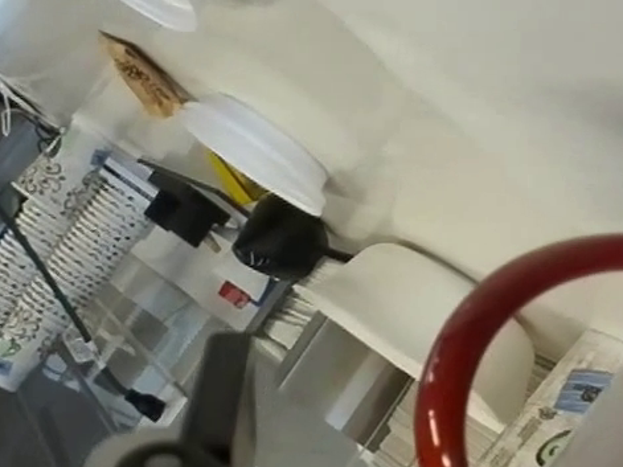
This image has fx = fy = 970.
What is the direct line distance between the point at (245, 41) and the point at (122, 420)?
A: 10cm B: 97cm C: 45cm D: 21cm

B

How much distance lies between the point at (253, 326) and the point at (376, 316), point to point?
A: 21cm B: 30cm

B

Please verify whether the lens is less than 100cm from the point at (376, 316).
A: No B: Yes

B

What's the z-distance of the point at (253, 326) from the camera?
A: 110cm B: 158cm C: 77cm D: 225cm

C

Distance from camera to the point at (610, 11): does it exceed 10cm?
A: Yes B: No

A

